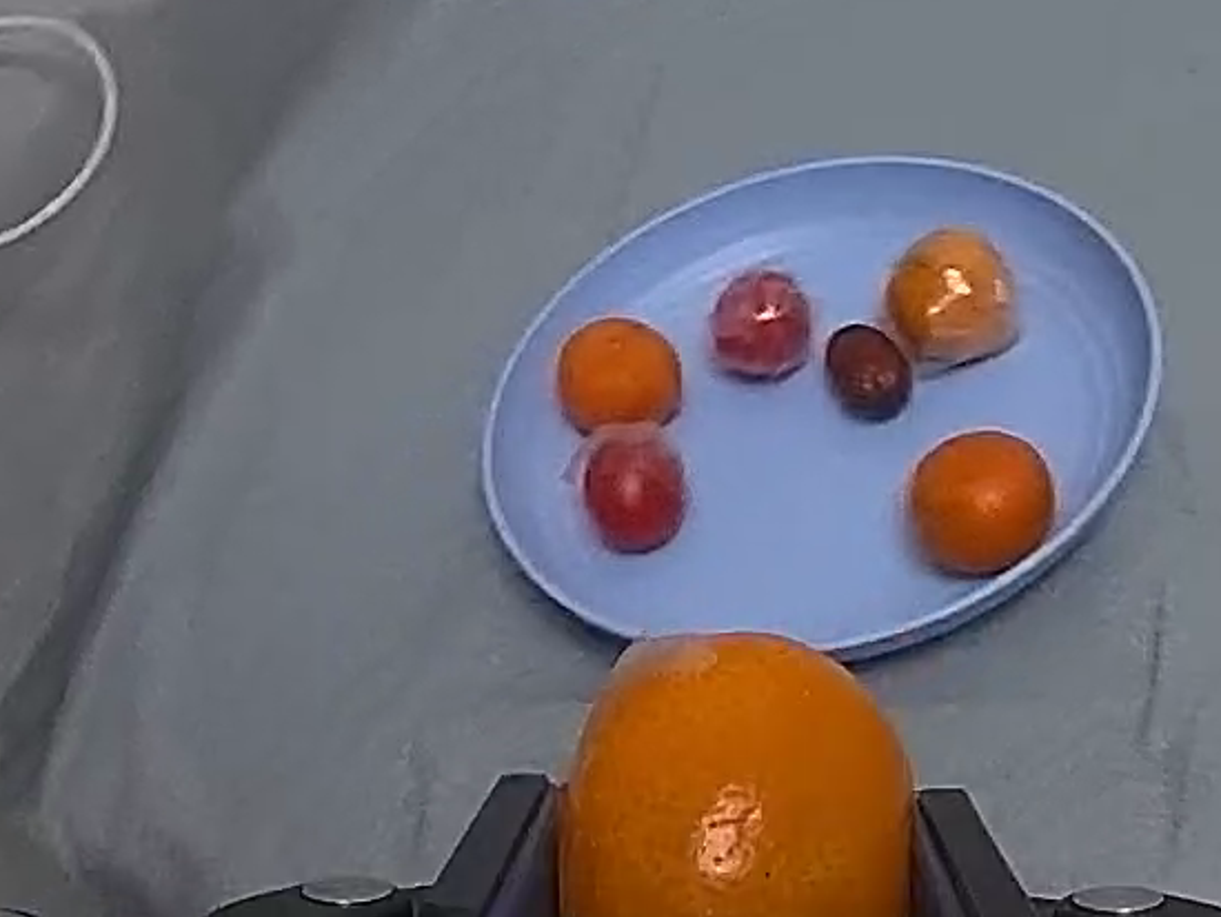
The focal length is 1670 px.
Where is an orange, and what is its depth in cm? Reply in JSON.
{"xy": [733, 833], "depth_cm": 12.6}
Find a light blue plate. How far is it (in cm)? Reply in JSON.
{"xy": [795, 533], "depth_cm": 47.3}
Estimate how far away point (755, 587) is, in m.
0.46
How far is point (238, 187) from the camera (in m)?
0.62
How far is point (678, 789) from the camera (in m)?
0.13
